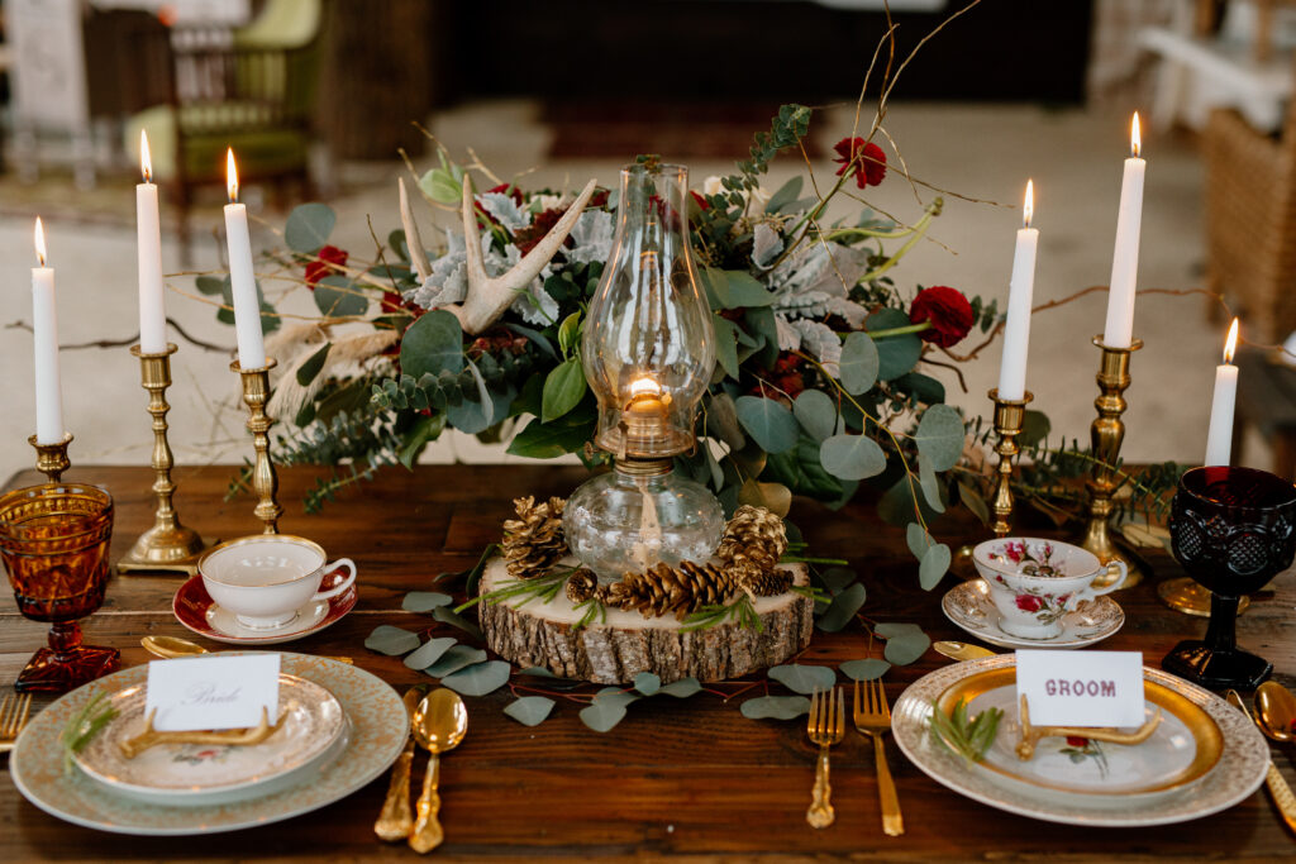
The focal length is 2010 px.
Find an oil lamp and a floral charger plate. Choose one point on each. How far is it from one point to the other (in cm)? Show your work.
Oil lamp: pixel (648, 388), depth ~ 155.1 cm
Floral charger plate: pixel (215, 817), depth ~ 133.6 cm
Difference in the image plane ~ 40.8 cm
Depth difference = 155.1 - 133.6 = 21.5 cm
Distance = sqrt(difference in the image plane**2 + depth difference**2) = sqrt(40.8**2 + 21.5**2) = 46.1 cm
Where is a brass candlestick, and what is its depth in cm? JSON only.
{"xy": [1105, 461], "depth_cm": 174.0}
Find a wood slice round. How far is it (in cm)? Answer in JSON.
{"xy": [641, 636], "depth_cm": 151.4}
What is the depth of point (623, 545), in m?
1.575
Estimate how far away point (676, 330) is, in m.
1.535
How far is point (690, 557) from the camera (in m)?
1.581
